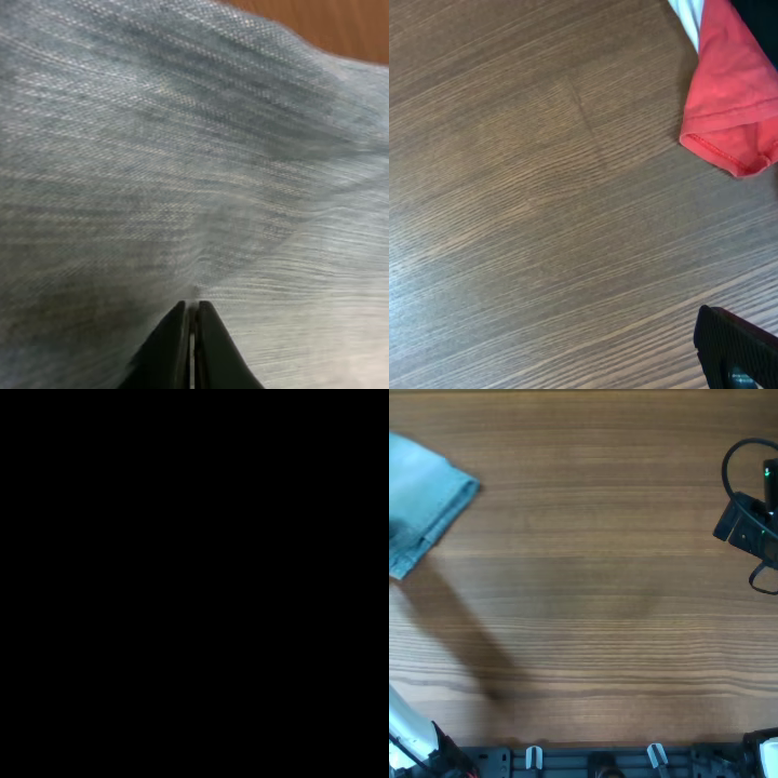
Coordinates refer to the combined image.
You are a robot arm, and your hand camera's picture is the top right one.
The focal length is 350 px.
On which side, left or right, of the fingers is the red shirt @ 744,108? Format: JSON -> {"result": "right"}
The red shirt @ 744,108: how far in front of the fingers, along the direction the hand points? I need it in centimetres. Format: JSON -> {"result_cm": 22.3}
